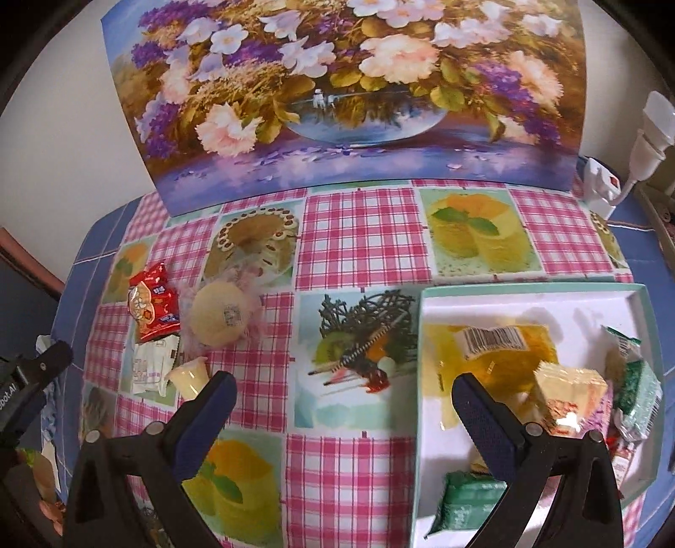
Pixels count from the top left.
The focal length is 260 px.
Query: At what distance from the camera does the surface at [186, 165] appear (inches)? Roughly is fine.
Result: 11 inches
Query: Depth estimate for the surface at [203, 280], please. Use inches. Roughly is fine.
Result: 10 inches
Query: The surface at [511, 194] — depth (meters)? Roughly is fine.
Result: 0.25 meters
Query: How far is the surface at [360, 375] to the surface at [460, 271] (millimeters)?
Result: 128 millimeters
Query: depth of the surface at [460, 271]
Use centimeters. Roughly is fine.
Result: 22 centimeters
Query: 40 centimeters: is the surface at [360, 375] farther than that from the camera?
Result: no
